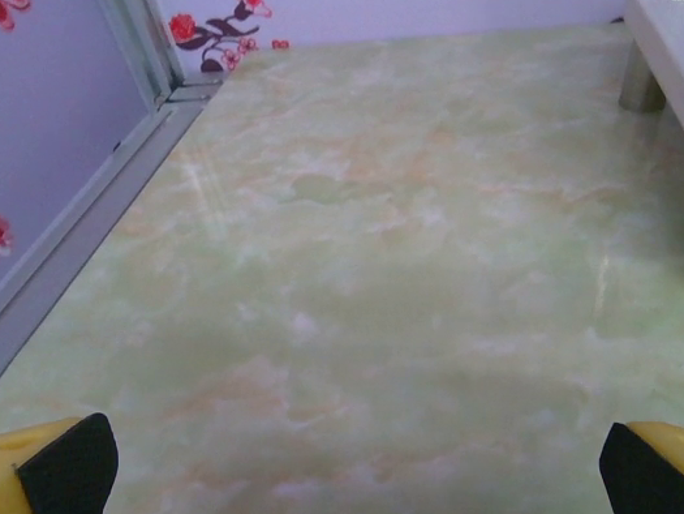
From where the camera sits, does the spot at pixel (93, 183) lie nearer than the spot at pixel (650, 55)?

Nope.

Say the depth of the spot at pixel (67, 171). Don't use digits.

Forty centimetres.

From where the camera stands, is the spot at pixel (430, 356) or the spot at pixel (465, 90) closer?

The spot at pixel (430, 356).

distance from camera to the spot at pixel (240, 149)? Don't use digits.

Thirty-four centimetres.

